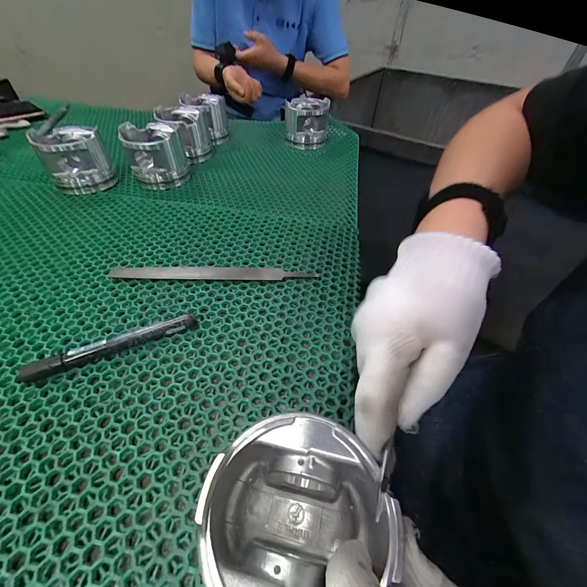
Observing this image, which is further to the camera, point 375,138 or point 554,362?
point 375,138

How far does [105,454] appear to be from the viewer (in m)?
0.21

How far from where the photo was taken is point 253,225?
40.6cm

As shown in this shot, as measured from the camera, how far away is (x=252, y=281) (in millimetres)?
329

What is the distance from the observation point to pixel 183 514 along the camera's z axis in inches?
7.43

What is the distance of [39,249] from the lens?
0.36 m

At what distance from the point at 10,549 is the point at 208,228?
34.3 centimetres

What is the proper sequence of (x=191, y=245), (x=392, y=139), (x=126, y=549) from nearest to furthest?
1. (x=126, y=549)
2. (x=191, y=245)
3. (x=392, y=139)

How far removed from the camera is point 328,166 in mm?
560

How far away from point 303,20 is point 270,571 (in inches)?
38.95

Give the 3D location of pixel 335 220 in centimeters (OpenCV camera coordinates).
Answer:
(6.4, -11.3, 43.1)

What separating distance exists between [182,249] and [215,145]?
1.154 feet

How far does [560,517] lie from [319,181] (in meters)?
0.49

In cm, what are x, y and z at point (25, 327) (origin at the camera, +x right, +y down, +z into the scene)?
(-27.1, 3.4, 28.1)

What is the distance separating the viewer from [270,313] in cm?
30.3

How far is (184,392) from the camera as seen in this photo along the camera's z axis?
243 millimetres

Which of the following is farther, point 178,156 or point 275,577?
point 178,156

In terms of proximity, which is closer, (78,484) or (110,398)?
(78,484)

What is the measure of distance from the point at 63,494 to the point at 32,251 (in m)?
0.30

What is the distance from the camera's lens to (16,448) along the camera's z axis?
0.691ft

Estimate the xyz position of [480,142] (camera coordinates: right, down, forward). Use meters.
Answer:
(0.165, -0.133, 0.246)

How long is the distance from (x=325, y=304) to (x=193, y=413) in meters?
0.17

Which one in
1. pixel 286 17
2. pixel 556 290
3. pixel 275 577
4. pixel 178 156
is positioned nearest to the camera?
pixel 275 577
